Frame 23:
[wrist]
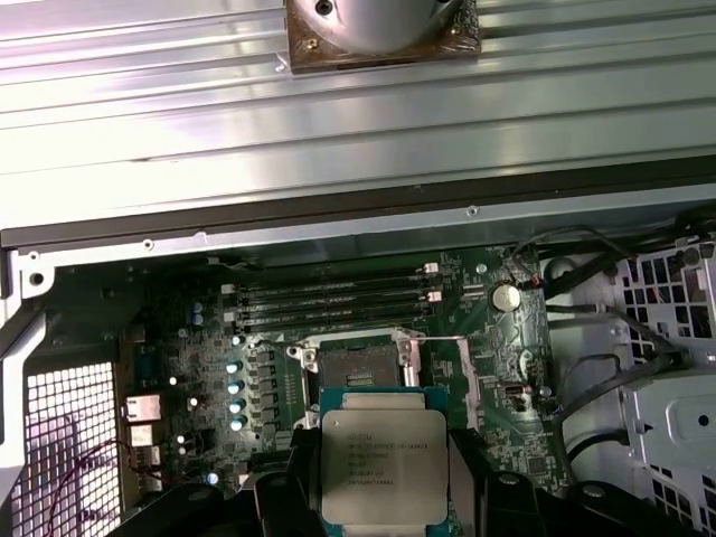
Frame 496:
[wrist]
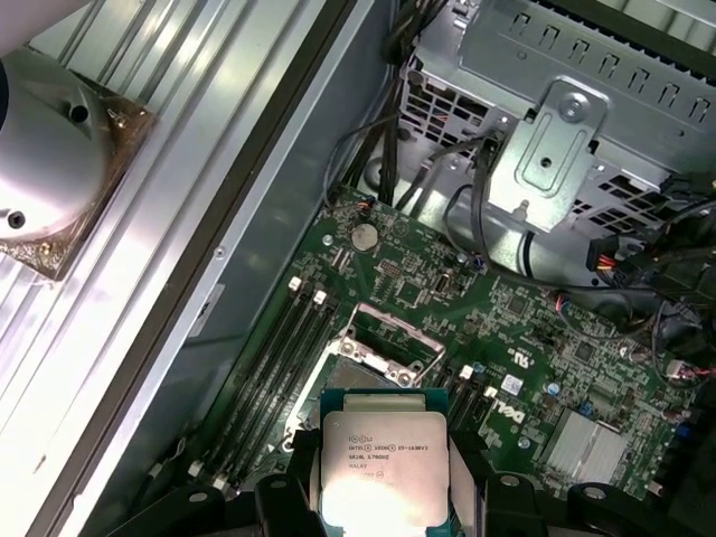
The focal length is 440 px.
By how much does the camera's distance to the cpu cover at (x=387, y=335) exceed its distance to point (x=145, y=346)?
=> 146 millimetres
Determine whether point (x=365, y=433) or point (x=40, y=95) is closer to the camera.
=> point (x=365, y=433)
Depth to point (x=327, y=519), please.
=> 142 millimetres
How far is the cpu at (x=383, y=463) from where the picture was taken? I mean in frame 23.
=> 149 millimetres
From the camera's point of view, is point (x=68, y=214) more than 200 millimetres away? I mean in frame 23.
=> yes
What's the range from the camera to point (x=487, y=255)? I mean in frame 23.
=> 333 millimetres
